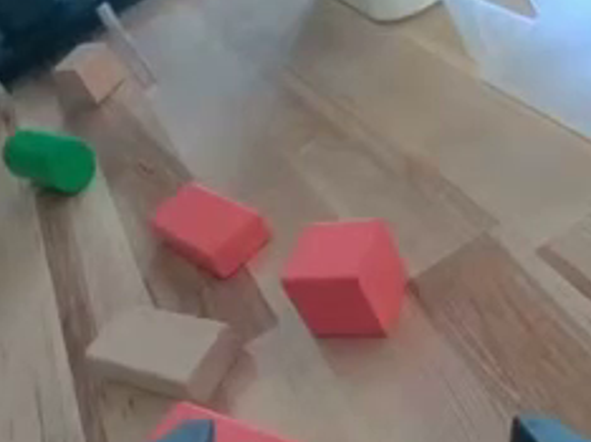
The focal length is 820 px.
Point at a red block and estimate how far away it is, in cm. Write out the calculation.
Pixel: (347, 271)
Edges: (284, 277), (405, 277)
Size in pixels = 405 − 284 = 121 px
Real size ≈ 4.4 cm
Depth = focal length × real size ÷ size in pixels = 820 × 4.4 ÷ 121 = 29.8 cm
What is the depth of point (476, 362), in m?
0.265
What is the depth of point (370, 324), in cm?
28.5
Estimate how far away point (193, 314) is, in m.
0.345
